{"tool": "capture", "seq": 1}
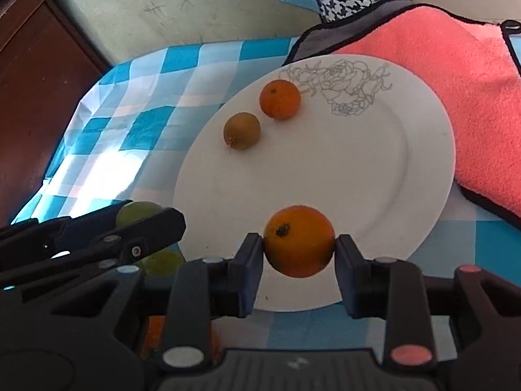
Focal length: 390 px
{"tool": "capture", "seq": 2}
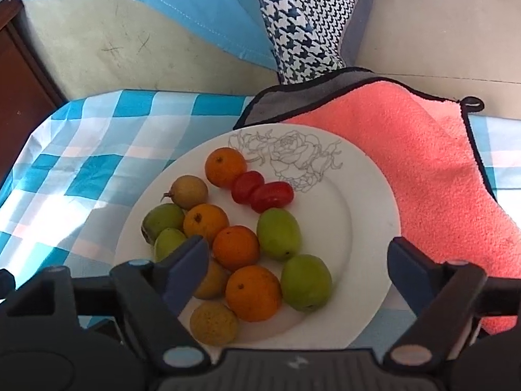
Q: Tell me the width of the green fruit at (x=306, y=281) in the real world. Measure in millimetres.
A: 29
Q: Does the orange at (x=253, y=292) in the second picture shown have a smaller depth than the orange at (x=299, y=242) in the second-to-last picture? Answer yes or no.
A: no
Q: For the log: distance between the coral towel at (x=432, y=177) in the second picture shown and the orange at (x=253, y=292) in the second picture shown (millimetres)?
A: 130
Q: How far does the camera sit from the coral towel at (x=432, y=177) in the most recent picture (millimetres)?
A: 235
